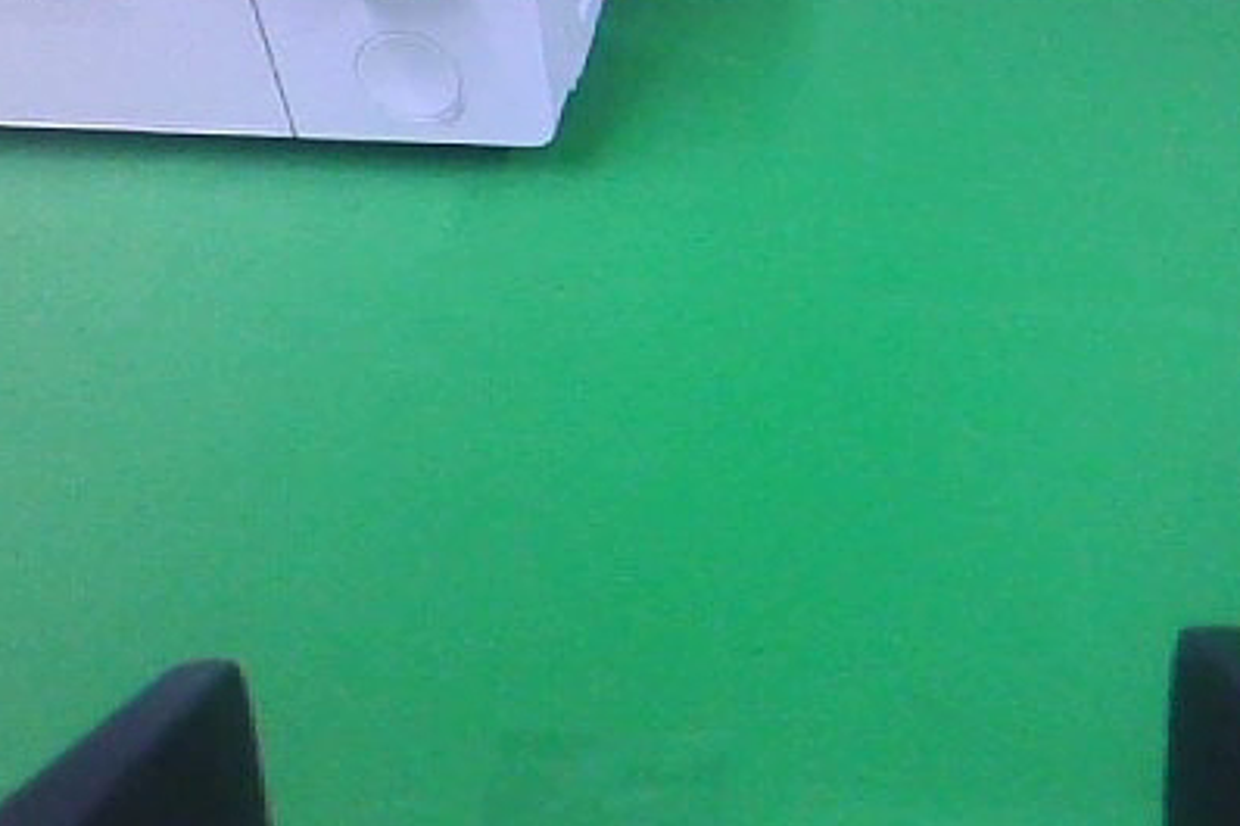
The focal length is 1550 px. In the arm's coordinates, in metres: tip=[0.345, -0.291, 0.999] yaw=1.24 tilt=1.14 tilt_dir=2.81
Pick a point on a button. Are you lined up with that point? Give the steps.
Button: at (412, 76)
Going straight down, the gripper lands: below the picture
Offset right in the picture ≈ -0.081 m
Offset up in the picture ≈ 0.359 m
Picture right, in the arm's axes = (cos(yaw), sin(yaw)) = (cos(1.24), sin(1.24)) = (0.325, 0.946)
Picture up, in the arm's axes = (-sin(yaw), cos(yaw)) = (-0.946, 0.325)
Move = offset right × picture right + offset up × picture up = -0.081 × (0.325, 0.946) + 0.359 × (-0.946, 0.325) = (-0.366, 0.040) m
New position = tip + move = (0.345, -0.291) + (-0.366, 0.040) = (-0.021, -0.251) m
Length of the move = √((-0.366)² + 0.040²) = 0.368 m
Lined up (within 0.02 m)? 0.368 ≥ 0.02, so no
